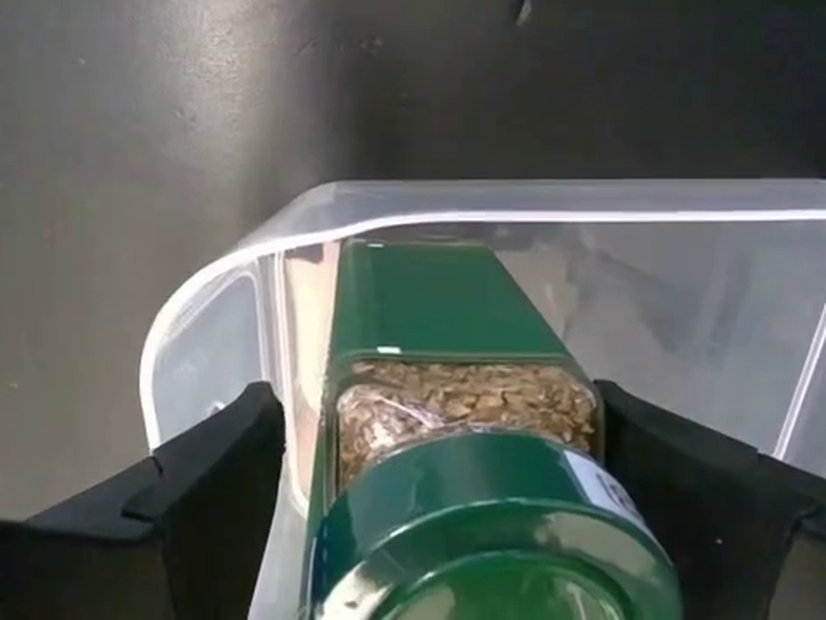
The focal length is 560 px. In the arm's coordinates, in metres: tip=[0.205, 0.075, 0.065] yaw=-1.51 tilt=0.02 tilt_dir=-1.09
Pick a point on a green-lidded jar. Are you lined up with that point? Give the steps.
Green-lidded jar: at (470, 440)
Spot straight below the gripper: (411, 314)
Offset right in the image: about 0.002 m
Offset up in the image: about 0.016 m (as if seen from straight overhead; perspective puts the point's pixel below the landing spot)
Image right, in the arm's axes = (cos(yaw), sin(yaw)) = (cos(-1.51), sin(-1.51)) = (0.061, -0.998)
Image up, in the arm's axes = (-sin(yaw), cos(yaw)) = (0.998, 0.061)
Move = offset right * image right + offset up * image up = 0.002 * (0.061, -0.998) + 0.016 * (0.998, 0.061) = (0.016, -0.001) m
Goal = tip + move = (0.205, 0.075) + (0.016, -0.001) = (0.221, 0.074) m
Length of the move = sqrt(0.016^2 + (-0.001)^2) = 0.016 m
Lined up (within 0.02 m)? 0.016 < 0.02, so yes
